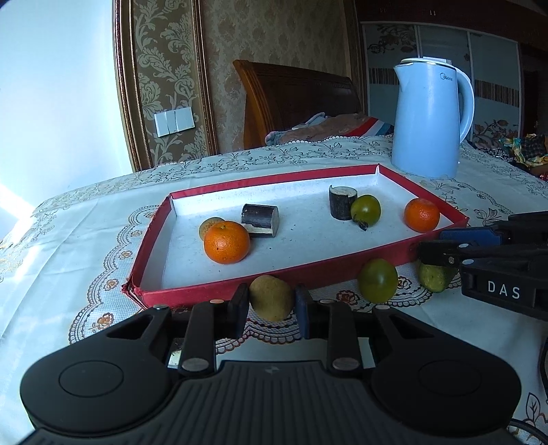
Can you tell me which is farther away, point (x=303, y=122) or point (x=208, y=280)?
point (x=303, y=122)
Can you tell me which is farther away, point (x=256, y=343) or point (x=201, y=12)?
point (x=201, y=12)
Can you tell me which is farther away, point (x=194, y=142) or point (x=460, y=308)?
point (x=194, y=142)
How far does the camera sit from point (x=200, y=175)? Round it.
approx. 49 cm
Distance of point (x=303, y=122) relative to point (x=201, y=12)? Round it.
approx. 88 cm
